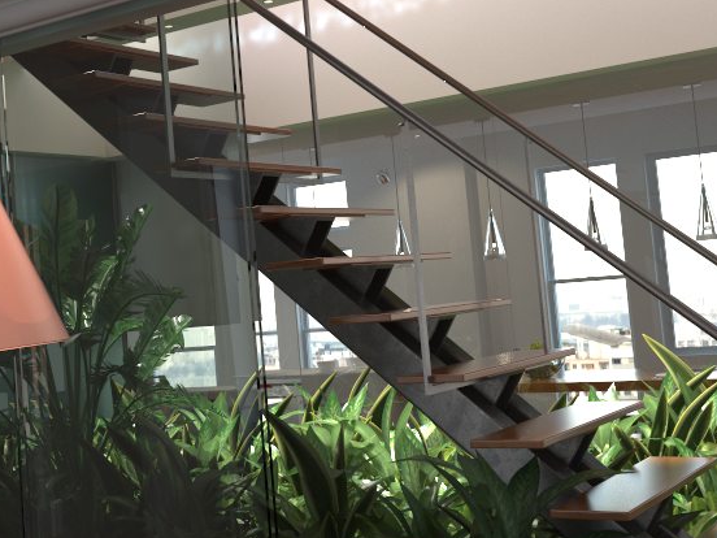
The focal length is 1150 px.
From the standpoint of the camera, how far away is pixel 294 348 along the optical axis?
19.5ft

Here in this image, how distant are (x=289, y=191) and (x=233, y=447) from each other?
3023 mm

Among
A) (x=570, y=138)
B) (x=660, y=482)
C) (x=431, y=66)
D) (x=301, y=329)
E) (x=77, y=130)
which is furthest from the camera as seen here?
(x=301, y=329)

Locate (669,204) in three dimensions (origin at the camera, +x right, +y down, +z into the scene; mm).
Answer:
(1314, -274, 4910)

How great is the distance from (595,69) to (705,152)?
57cm

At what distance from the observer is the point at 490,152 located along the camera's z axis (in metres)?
5.34

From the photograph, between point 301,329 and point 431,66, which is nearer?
point 431,66

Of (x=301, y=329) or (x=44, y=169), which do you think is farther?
(x=301, y=329)

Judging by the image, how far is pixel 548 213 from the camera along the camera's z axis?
2.80 meters

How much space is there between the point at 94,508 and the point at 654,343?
2.24 metres

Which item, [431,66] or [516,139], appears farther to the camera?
[516,139]

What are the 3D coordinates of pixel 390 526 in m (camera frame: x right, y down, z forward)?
(0.09, 0.76, 3.46)

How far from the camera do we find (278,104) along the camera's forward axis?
5779 mm

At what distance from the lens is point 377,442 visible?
448 centimetres

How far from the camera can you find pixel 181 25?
3.10 metres

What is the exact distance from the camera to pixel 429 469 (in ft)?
12.7

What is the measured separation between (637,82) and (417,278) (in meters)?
2.37

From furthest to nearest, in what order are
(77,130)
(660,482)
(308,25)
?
(308,25) → (77,130) → (660,482)

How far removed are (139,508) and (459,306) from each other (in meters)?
1.08

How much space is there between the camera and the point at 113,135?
10.6ft

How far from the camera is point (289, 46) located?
226 inches

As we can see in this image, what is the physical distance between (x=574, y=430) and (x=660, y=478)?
0.98ft

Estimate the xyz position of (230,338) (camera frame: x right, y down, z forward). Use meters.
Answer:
(-0.34, 0.18, 3.04)
